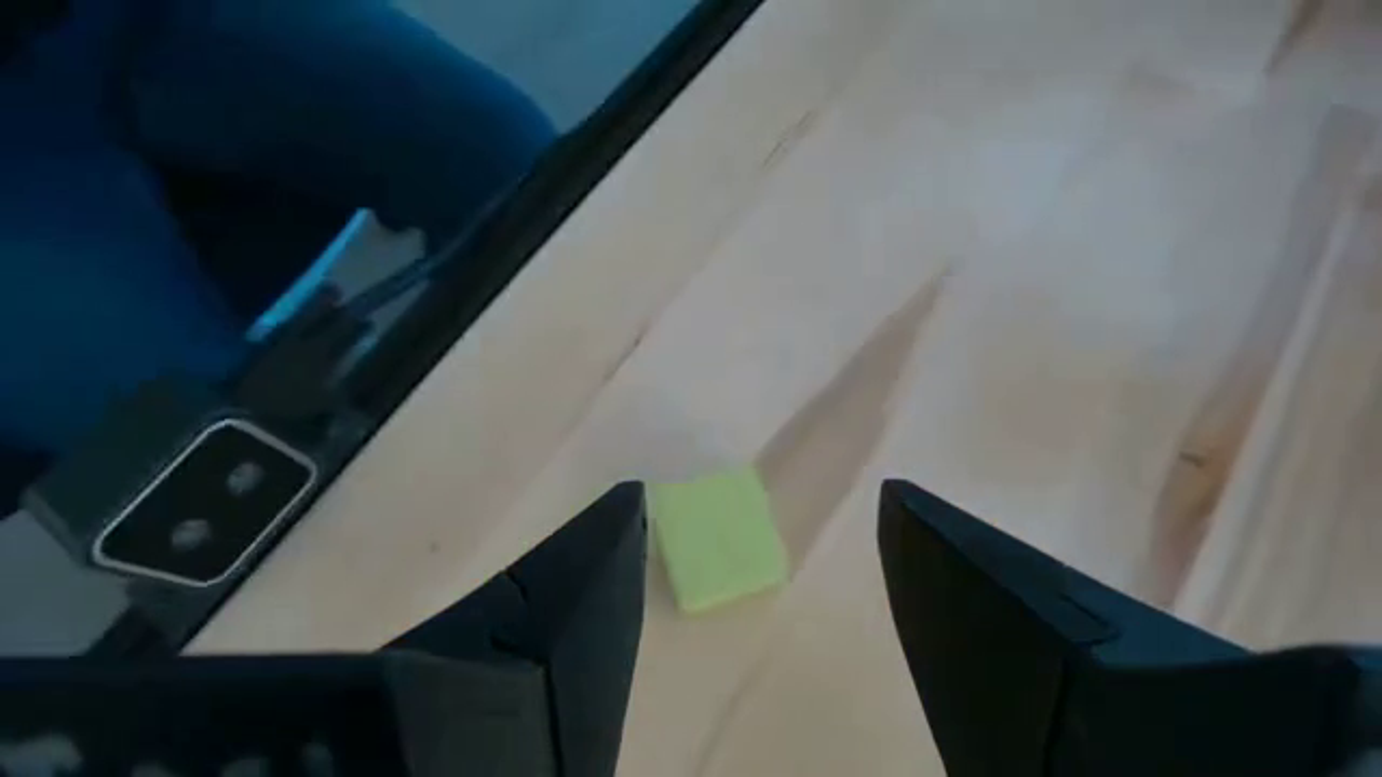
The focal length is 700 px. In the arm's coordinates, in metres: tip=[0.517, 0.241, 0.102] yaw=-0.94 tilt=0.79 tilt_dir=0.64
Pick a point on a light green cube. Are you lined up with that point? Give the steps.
Light green cube: at (722, 549)
Spot straight below the gripper: (752, 588)
Error right in the picture ≈ -0.007 m
Error up in the picture ≈ 0.010 m
Picture right, in the arm's axes = (cos(yaw), sin(yaw)) = (cos(-0.94), sin(-0.94)) = (0.590, -0.808)
Picture up, in the arm's axes = (-sin(yaw), cos(yaw)) = (0.808, 0.590)
Move = error right × picture right + error up × picture up = -0.007 × (0.590, -0.808) + 0.010 × (0.808, 0.590) = (0.004, 0.012) m
Target = tip + move = (0.517, 0.241) + (0.004, 0.012) = (0.521, 0.253) m
Distance to move = √(0.004² + 0.012²) = 0.013 m
Lined up (within 0.02 m)? 0.013 < 0.02, so yes
